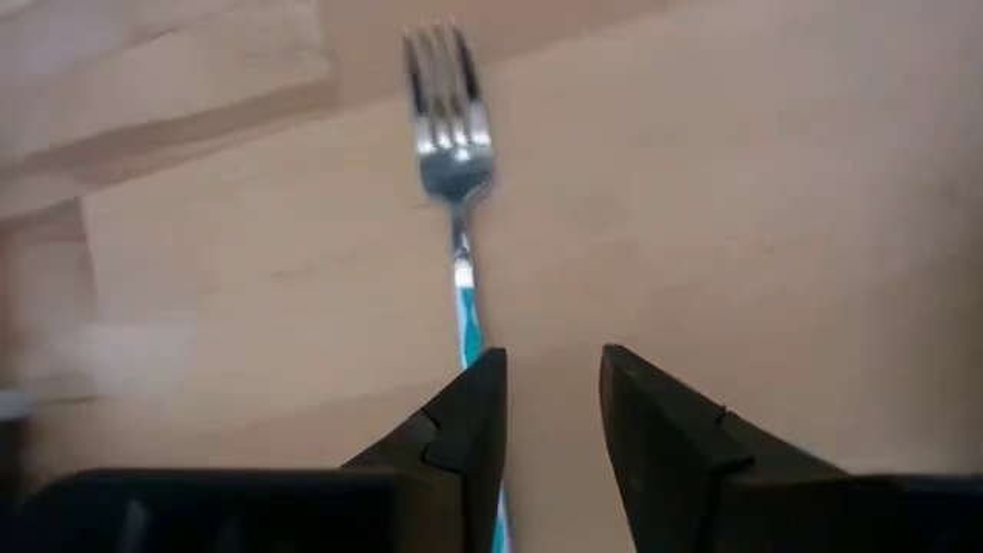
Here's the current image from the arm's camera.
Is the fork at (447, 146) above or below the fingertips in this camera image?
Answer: above
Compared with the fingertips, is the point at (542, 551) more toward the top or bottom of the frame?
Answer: bottom
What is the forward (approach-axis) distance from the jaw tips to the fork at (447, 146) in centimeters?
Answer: around 7.1 centimeters
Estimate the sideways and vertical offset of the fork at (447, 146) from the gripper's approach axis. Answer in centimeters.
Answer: left: 2.6 centimeters, up: 4.1 centimeters
